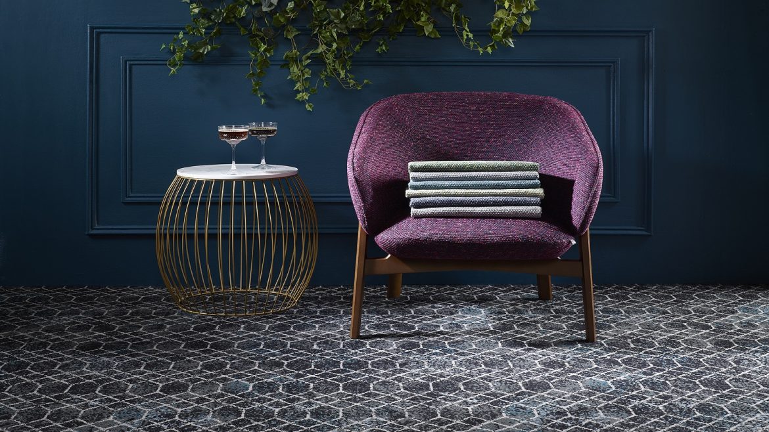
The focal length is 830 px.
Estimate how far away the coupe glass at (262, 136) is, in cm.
300.4
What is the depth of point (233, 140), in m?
2.97
